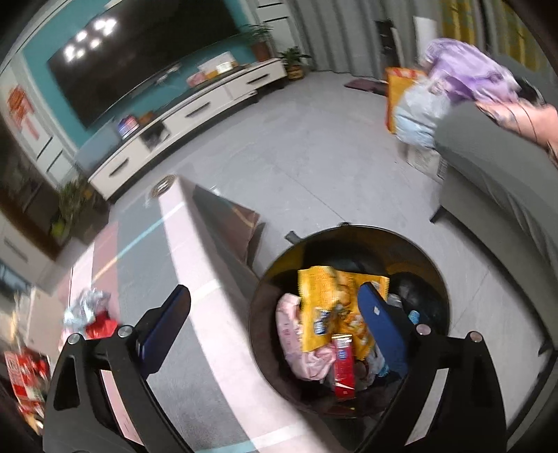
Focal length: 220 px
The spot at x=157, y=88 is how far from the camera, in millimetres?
Estimated at 1410 millimetres.
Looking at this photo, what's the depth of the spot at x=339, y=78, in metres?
The depth is 1.68 metres.
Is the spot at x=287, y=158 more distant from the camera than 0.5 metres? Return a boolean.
True
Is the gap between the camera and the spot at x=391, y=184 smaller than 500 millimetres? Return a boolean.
False
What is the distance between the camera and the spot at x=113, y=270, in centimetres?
36 centimetres, roughly.
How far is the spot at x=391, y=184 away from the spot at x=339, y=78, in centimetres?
Close to 157 centimetres.
